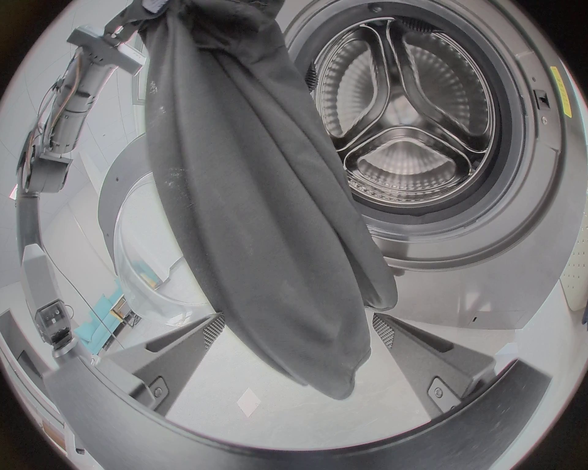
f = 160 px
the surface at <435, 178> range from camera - 33.7 centimetres
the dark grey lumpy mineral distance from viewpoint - dark grey lumpy mineral not visible
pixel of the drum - <403, 122>
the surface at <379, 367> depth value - 29.7 centimetres
